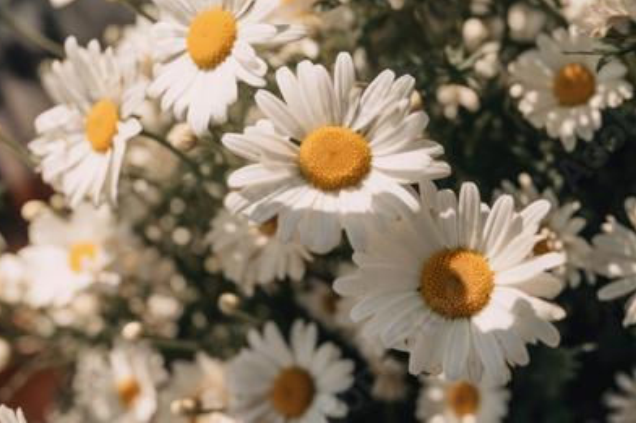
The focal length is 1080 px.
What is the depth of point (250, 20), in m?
0.21
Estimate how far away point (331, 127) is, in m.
0.20
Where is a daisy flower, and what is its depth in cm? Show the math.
Position in the image: (458, 286)
Opposite edges: (335, 287), (560, 286)
Apparent size = √((560 − 335)² + (287 − 286)²) = 225 px
Real size ≈ 4.1 cm
Distance = focal length × real size ÷ apparent size = 1080 × 4.1 ÷ 225 = 19.7 cm
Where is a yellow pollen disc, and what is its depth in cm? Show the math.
Position in the image: (456, 282)
Opposite edges: (421, 281), (494, 286)
Apparent size = √((494 − 421)² + (286 − 281)²) = 73 px
Real size ≈ 1.4 cm
Distance = focal length × real size ÷ apparent size = 1080 × 1.4 ÷ 73 = 20.7 cm
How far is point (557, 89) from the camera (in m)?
0.24
